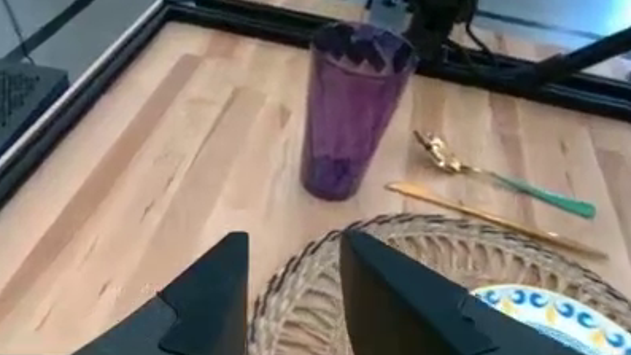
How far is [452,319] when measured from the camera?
0.070 m

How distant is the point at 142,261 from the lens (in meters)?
0.433

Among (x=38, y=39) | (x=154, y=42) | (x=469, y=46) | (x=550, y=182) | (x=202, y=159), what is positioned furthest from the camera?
(x=38, y=39)

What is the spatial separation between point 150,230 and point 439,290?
416 mm

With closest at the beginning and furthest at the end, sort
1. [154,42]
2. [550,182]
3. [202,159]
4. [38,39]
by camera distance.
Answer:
[202,159] < [550,182] < [154,42] < [38,39]

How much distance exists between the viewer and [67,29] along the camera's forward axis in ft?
6.605

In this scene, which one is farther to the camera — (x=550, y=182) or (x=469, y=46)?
(x=469, y=46)

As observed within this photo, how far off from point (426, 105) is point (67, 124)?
435 millimetres

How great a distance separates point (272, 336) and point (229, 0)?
549 mm

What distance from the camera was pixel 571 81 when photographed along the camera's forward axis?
2.449 ft

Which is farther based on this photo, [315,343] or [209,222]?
[209,222]

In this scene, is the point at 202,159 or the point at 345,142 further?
the point at 202,159

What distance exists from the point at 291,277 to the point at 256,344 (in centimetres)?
7.0

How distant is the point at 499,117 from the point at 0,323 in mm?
599

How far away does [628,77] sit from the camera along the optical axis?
0.788 meters

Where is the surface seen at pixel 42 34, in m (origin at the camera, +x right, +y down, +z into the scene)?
(-1.113, -0.584, 1.964)

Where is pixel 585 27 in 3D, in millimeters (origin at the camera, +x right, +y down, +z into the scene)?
(1357, -760, 2770)

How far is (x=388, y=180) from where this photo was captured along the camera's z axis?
563 mm

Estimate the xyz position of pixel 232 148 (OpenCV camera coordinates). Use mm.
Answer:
(-91, -31, 558)

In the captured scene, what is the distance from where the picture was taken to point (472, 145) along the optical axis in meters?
0.633

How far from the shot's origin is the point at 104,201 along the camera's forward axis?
0.471 metres

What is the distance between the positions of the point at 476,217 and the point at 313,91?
0.727 feet

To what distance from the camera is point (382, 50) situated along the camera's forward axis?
18.03 inches
